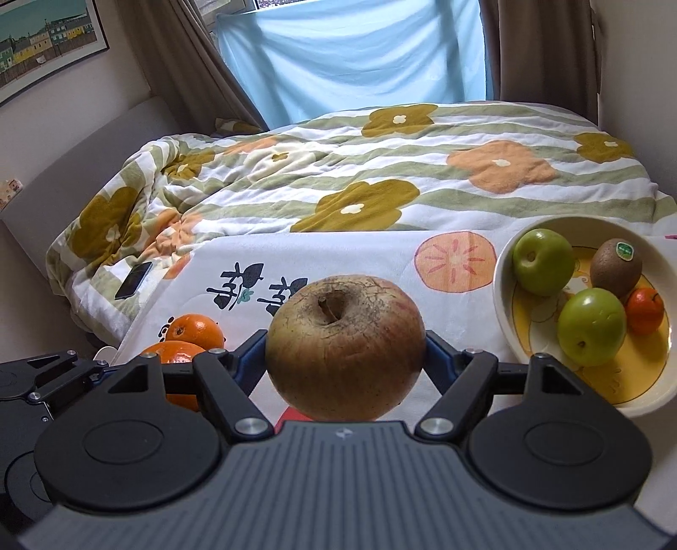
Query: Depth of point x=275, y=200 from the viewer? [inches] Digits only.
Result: 34
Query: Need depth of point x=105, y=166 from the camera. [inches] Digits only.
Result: 40
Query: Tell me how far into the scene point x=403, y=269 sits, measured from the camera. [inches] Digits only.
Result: 12
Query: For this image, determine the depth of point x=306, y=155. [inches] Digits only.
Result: 40
